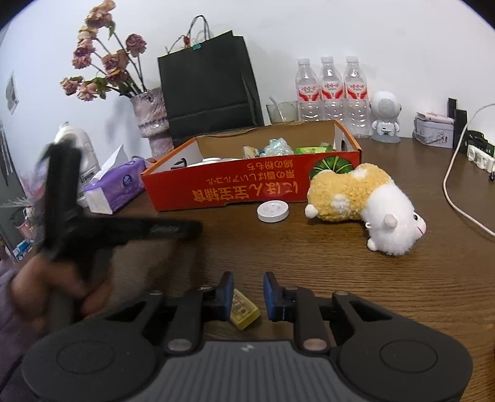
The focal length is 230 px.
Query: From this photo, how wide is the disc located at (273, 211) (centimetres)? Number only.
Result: 4.0
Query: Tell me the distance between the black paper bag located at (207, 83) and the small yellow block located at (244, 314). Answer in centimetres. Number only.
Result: 56.5
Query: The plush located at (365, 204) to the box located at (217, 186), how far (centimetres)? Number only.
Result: 19.9
